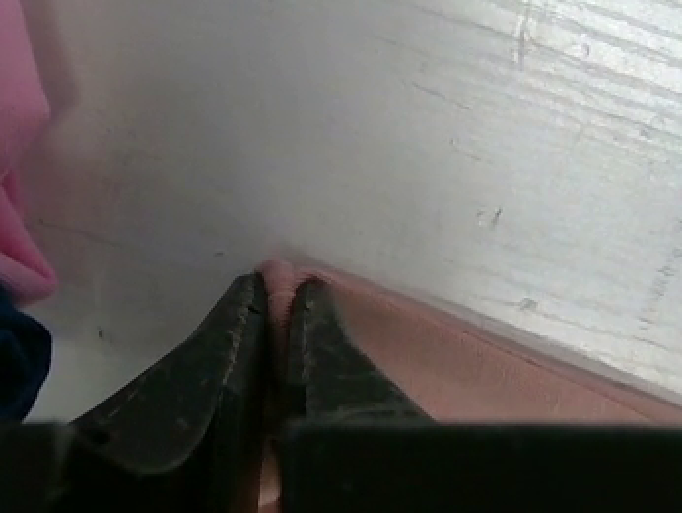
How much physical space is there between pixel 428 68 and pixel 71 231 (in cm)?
7.7

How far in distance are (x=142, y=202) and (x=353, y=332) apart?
0.049m

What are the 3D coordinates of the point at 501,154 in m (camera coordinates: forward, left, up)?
(0.144, -0.030, 0.019)

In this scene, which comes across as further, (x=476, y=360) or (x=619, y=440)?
(x=476, y=360)

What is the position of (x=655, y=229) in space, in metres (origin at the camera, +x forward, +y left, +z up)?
(0.148, -0.059, 0.005)

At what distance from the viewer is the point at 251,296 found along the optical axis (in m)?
0.133

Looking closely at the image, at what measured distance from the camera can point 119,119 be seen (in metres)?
0.144

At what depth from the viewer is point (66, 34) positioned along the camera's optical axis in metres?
0.139

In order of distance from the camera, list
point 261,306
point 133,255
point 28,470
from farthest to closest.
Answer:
point 133,255 → point 261,306 → point 28,470

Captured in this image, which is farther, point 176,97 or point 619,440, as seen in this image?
point 176,97

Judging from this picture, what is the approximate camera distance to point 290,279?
0.150 metres

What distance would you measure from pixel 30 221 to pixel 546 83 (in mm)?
103

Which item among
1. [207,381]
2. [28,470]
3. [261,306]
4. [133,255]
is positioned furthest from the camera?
[133,255]

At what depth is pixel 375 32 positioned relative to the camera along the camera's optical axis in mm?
137

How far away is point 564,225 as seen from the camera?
0.148 m

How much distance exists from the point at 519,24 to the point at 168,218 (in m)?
0.075

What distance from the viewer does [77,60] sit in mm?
141

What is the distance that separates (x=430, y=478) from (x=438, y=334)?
12.3 cm

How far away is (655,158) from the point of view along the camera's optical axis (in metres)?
0.143

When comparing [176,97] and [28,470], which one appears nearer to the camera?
[28,470]

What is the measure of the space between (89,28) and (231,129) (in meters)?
0.032

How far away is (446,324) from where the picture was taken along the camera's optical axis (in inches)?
6.12

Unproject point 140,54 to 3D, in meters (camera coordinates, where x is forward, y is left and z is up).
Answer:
(0.140, 0.037, 0.037)
